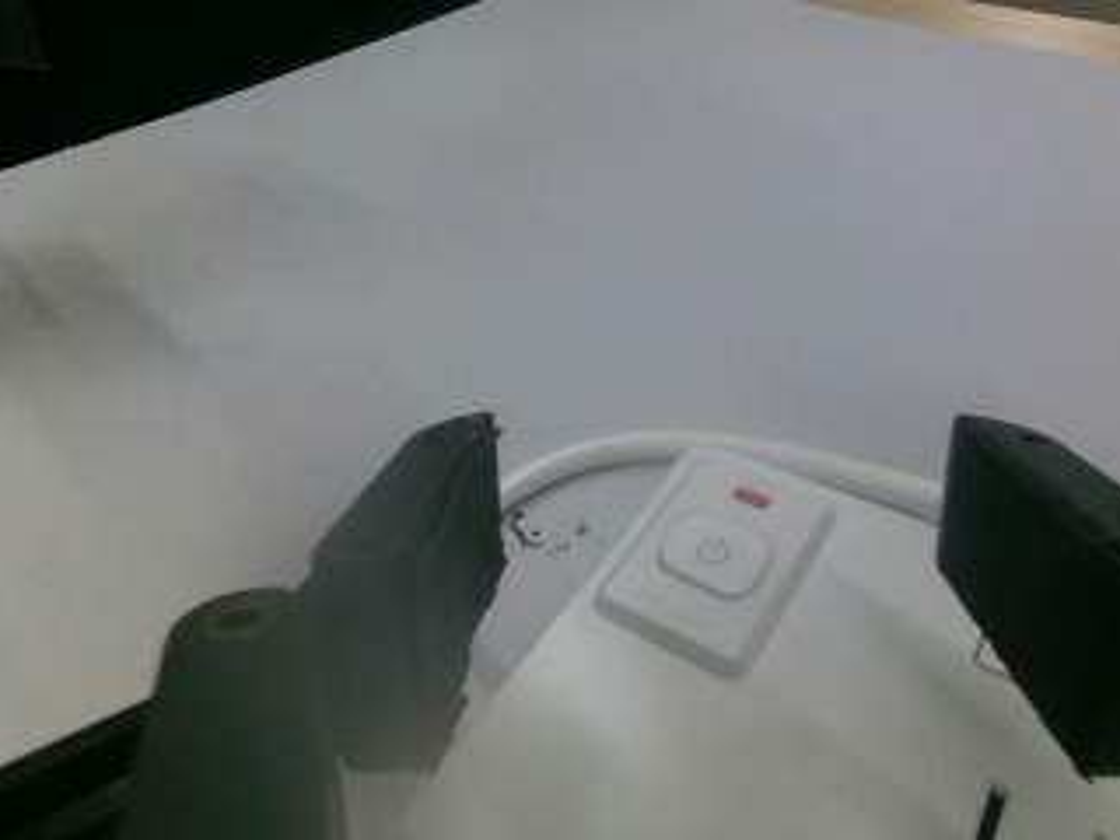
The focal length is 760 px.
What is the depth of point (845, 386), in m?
0.196
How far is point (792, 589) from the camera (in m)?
0.126
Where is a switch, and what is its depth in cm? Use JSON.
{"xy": [715, 558], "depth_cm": 13.1}
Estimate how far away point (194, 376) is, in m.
0.231
